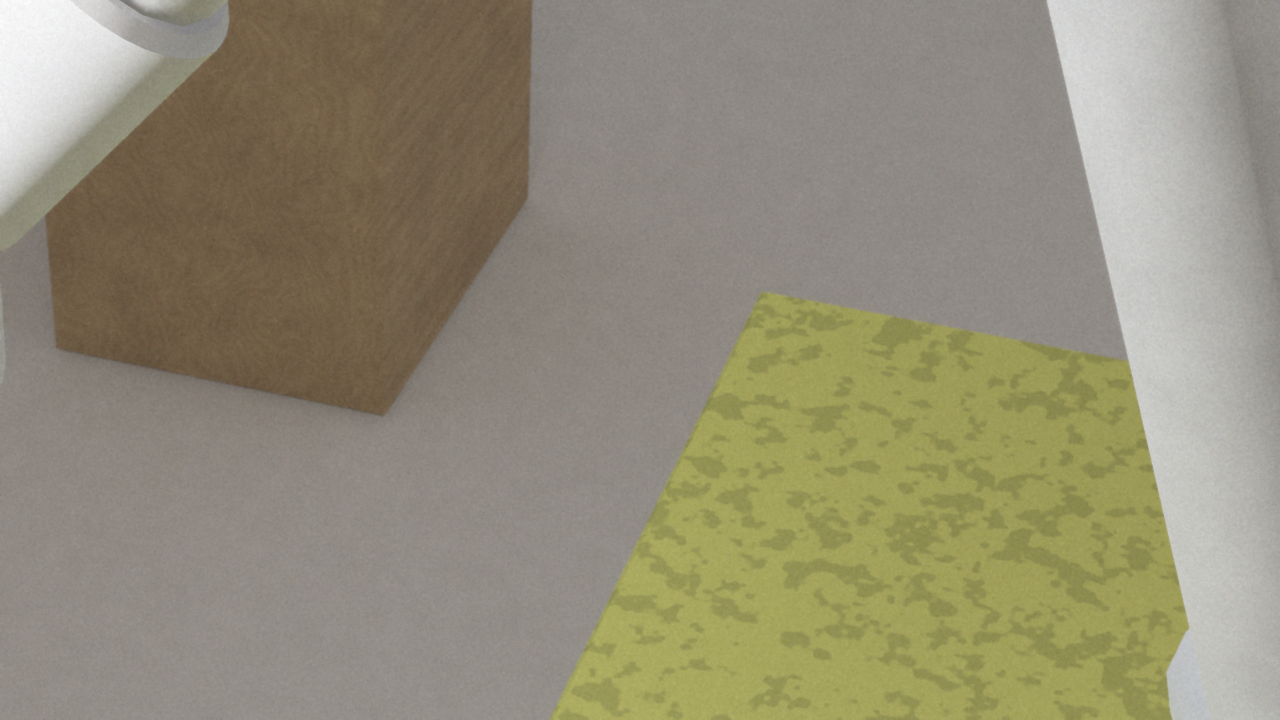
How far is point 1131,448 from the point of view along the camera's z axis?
1.11 metres

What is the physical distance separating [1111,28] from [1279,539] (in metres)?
0.13

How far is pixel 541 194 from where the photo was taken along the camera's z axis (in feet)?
9.63

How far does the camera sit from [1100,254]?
113.47 inches

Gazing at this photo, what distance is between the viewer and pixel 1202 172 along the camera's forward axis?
1.812 ft

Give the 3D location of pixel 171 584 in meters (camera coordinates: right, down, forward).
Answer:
(-0.384, 0.184, 2.387)

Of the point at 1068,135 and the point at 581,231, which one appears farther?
the point at 1068,135

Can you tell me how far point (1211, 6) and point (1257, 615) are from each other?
0.15 m

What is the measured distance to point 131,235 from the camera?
2.57m

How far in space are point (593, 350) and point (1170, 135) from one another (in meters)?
2.16

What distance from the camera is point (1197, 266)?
1.856ft

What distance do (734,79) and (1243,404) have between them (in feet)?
8.51

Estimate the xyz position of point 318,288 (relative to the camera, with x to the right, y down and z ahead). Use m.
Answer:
(-0.281, -0.062, 2.540)

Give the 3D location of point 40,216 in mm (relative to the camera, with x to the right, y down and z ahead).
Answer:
(-111, -27, 541)

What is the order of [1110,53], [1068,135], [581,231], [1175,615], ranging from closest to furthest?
1. [1110,53]
2. [1175,615]
3. [581,231]
4. [1068,135]

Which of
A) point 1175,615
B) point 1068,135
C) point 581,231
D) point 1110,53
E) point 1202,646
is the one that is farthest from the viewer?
point 1068,135

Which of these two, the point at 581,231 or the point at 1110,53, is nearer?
the point at 1110,53

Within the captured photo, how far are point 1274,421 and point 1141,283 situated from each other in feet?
0.14

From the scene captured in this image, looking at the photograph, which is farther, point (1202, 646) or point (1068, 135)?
point (1068, 135)

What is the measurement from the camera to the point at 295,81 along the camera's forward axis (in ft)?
7.98

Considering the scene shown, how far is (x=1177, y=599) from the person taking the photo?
103.5 centimetres

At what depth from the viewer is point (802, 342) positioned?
1.17 m

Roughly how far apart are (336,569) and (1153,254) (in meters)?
1.89
